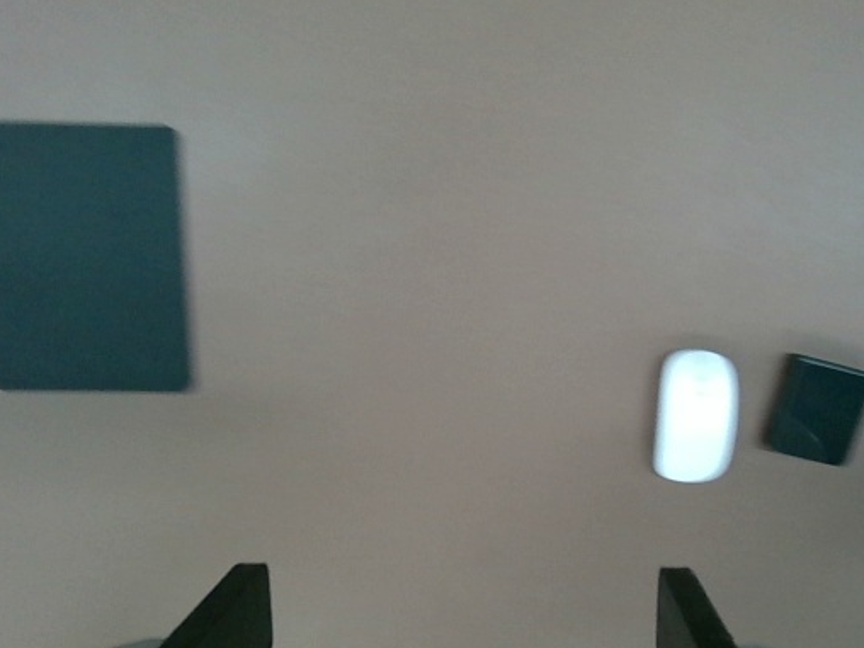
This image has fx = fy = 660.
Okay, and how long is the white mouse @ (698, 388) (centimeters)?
11 cm.
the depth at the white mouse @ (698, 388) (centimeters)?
About 53 cm.
